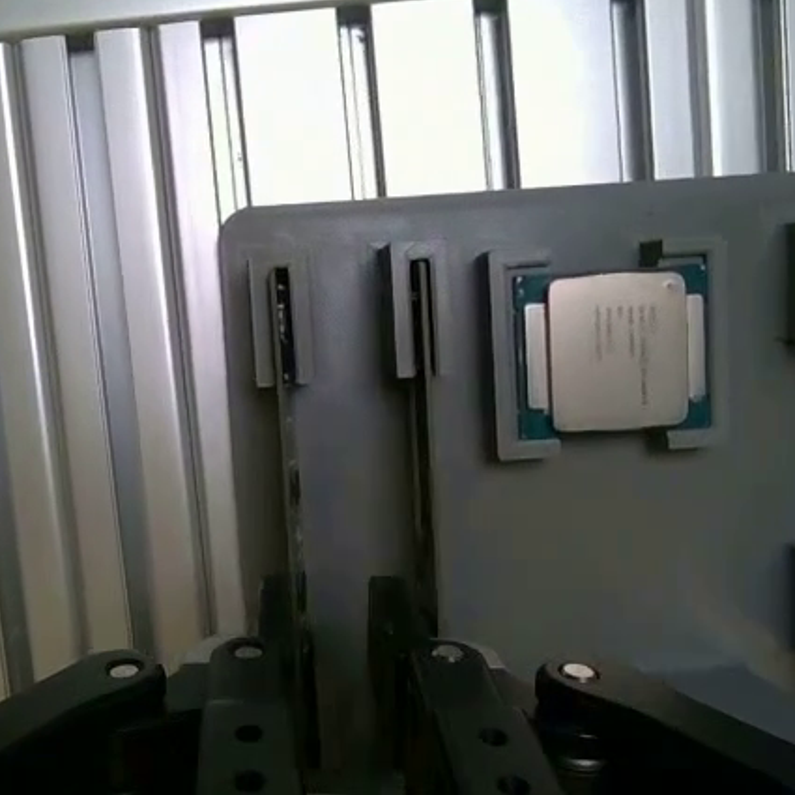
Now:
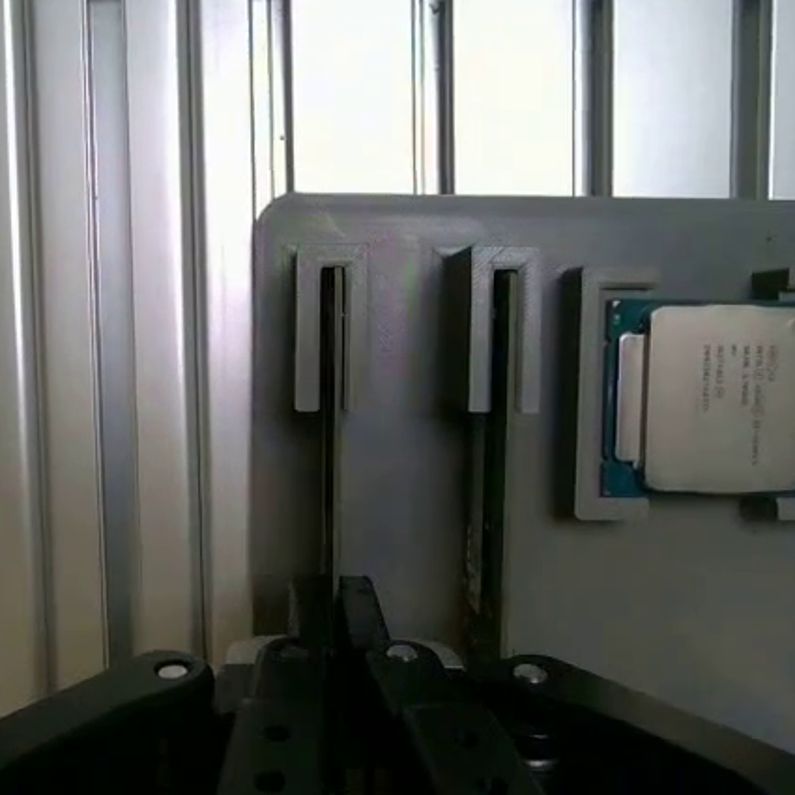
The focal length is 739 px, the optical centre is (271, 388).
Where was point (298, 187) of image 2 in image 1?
[253, 201]
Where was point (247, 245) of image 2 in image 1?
[215, 254]
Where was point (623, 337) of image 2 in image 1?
[527, 307]
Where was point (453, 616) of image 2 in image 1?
[407, 548]
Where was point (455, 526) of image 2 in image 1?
[403, 473]
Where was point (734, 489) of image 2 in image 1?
[628, 426]
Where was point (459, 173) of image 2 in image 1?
[387, 178]
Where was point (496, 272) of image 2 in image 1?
[411, 262]
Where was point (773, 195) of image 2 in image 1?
[657, 175]
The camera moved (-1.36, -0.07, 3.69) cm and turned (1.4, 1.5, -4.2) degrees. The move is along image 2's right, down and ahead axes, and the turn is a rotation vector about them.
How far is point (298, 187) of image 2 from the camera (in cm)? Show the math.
In image 1: (253, 201)
Lens distortion: small
With the camera's turn undone = (253, 201) rotated by (-1.4, -1.5, 4.2) degrees = (247, 218)
Disparity in x = 247 - 298 = -51 px
Pixels from centre = 247 - 271 = -24 px
Depth = (focal length * move right - pixels from centre * move ahead) / disparity = (739 * (-1.36) - (-24) * 3.69) / (-51) = (-1005.04 - (-88.56)) / (-51) = -916.48 / (-51) = 18.0 cm
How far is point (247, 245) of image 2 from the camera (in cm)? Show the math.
In image 1: (215, 254)
Lens distortion: small
With the camera's turn undone = (215, 254) rotated by (-1.4, -1.5, 4.2) degrees = (205, 268)
Disparity in x = 205 - 247 = -42 px
Pixels from centre = 205 - 271 = -66 px
Depth = (focal length * move right - pixels from centre * move ahead) / disparity = (739 * (-1.36) - (-66) * 3.69) / (-42) = (-1005.04 - (-243.54)) / (-42) = -761.5 / (-42) = 18.1 cm
